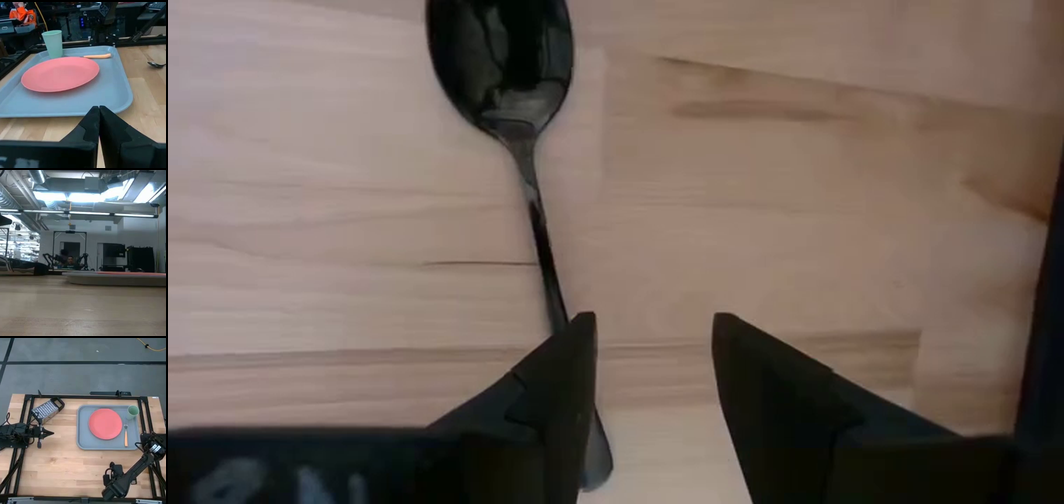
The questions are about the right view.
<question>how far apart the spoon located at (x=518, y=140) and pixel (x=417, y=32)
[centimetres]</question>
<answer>approx. 3.8 cm</answer>
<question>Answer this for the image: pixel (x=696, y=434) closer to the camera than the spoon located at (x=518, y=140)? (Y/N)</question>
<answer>N</answer>
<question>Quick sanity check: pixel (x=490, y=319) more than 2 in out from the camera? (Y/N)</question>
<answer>Y</answer>
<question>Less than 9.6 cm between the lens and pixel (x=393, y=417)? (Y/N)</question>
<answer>N</answer>
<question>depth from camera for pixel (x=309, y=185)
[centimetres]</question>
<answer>approx. 12.0 cm</answer>
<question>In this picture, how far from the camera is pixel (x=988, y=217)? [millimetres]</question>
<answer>approx. 185 mm</answer>
